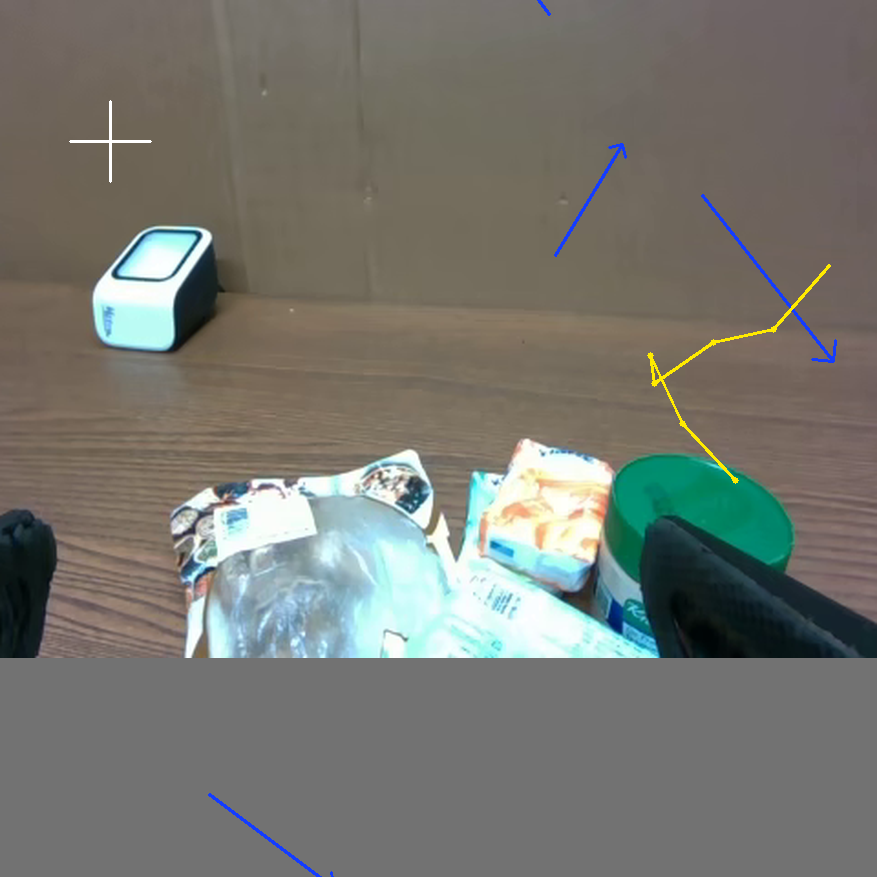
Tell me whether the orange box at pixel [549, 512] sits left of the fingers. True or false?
false
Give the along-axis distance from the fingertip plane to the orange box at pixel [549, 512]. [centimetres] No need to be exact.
roughly 15 centimetres
